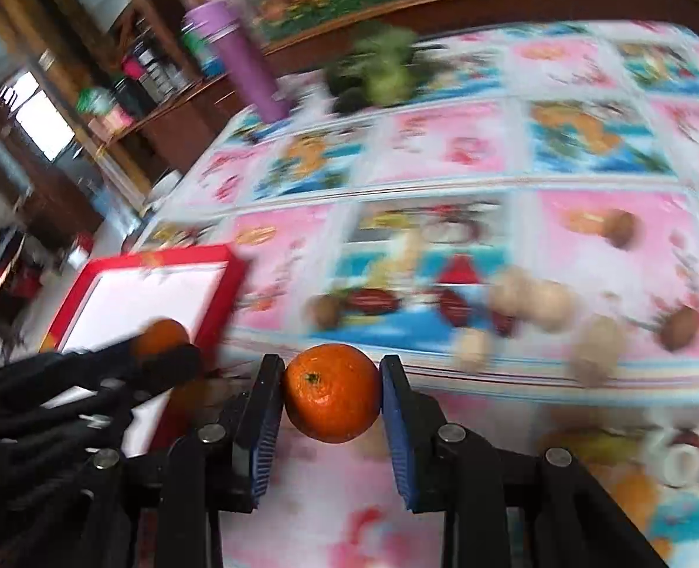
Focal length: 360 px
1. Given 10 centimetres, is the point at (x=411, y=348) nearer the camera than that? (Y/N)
N
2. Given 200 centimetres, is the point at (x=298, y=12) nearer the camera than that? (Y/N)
Y
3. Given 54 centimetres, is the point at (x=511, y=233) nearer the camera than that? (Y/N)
Y
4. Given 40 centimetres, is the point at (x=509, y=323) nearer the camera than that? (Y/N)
Y
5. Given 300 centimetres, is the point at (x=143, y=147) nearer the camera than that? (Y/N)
Y
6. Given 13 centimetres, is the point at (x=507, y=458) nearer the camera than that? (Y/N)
Y
